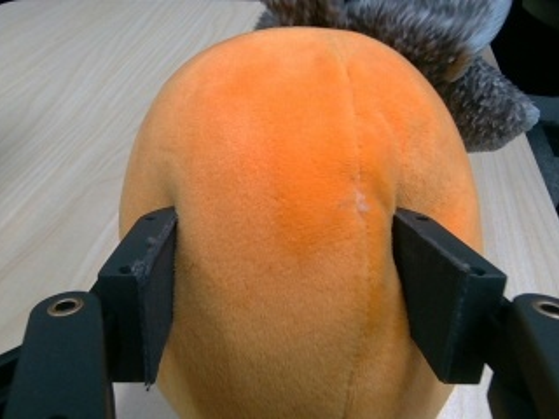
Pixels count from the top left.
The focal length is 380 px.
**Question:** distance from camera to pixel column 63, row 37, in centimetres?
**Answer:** 39.4cm

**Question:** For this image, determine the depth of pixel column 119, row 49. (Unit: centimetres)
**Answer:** 36.3cm

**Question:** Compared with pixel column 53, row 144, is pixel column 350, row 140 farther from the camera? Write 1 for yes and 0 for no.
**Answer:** 0

